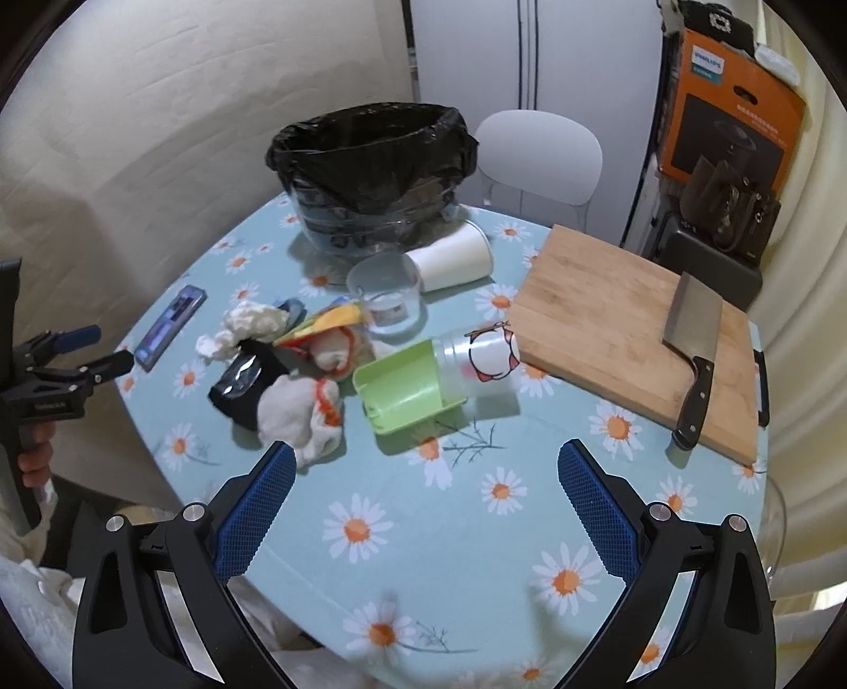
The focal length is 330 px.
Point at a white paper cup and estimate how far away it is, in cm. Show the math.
Position in the image: (456, 257)
Opposite edges: (442, 232), (459, 284)
Apparent size = √((459 − 442)² + (284 − 232)²) = 55 px
Actual size ≈ 6.6 cm
Distance from the camera = focal length × actual size / apparent size = 330 × 6.6 / 55 = 39.6 cm
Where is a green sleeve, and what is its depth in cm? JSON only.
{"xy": [424, 382], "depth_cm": 31.1}
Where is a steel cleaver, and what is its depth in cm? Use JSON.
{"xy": [694, 318], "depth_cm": 31.0}
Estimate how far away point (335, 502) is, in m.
0.262
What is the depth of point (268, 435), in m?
0.262
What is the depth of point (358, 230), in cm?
35.7
